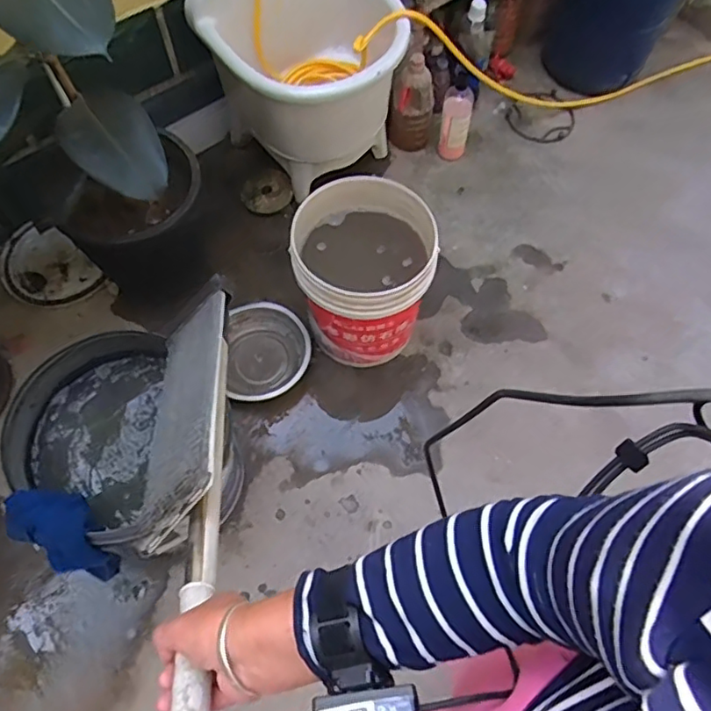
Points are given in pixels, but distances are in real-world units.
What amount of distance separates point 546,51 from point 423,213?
1.103m

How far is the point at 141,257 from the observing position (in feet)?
5.626

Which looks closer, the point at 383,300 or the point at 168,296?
the point at 383,300

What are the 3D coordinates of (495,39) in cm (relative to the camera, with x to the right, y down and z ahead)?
(45.3, -102.3, 191.6)

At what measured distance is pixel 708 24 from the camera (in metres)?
2.257

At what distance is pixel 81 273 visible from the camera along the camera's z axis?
1.628m

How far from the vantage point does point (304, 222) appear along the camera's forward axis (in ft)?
4.144

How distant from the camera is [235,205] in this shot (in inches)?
66.87

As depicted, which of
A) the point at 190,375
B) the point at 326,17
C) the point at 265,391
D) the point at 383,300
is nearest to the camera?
the point at 190,375

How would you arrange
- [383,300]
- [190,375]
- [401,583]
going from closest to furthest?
[401,583]
[190,375]
[383,300]

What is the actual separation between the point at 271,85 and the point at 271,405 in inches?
30.36

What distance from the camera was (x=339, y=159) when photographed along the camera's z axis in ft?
5.575

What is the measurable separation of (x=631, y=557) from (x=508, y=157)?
1.825m

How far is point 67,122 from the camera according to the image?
99.2cm

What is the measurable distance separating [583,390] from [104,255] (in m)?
1.254

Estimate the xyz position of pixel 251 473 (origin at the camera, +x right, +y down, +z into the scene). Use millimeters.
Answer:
(-246, 279, 1403)

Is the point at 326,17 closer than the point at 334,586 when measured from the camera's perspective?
No

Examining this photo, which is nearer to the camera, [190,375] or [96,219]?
[190,375]

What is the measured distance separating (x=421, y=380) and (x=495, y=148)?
2.837 ft

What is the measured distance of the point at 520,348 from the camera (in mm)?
1549

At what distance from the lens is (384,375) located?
148.7 centimetres

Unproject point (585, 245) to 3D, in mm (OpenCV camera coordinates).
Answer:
(671, -322, 1733)

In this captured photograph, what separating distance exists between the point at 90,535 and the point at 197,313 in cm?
40.3
